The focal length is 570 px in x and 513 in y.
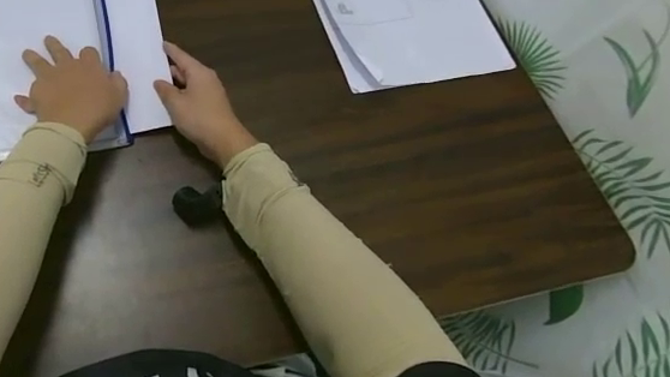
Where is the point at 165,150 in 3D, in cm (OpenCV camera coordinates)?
(-17.6, -4.1, 59.3)

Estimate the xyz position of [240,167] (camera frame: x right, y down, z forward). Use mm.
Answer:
(-82, -20, 521)

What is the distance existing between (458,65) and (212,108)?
337mm

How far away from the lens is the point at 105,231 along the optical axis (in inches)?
21.57

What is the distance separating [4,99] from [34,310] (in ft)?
0.79

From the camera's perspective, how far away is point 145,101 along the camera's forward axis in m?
0.59

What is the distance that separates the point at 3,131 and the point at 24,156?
0.505 feet

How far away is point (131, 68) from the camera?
0.59 metres

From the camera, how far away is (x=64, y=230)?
541 millimetres

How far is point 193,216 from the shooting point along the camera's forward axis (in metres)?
0.57

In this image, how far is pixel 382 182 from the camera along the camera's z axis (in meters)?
0.64

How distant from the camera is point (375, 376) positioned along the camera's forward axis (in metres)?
0.45

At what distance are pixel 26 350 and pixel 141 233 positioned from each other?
15.7cm

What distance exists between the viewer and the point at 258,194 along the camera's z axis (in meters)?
0.51

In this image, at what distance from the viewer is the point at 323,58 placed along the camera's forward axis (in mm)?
701

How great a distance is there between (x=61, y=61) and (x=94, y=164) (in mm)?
127

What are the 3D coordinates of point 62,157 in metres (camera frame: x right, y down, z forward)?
(-0.216, -0.024, 0.431)
